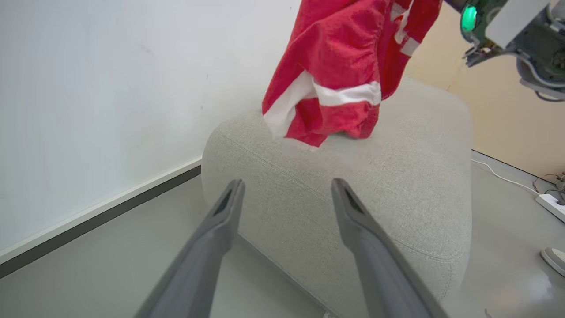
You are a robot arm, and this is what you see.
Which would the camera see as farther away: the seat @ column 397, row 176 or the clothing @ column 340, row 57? The seat
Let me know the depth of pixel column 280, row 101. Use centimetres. 25.7cm
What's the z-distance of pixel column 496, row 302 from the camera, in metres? 0.621m
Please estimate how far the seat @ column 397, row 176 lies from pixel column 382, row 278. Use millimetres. 377mm
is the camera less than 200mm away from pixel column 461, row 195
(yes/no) No
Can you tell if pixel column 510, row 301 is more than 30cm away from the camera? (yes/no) Yes
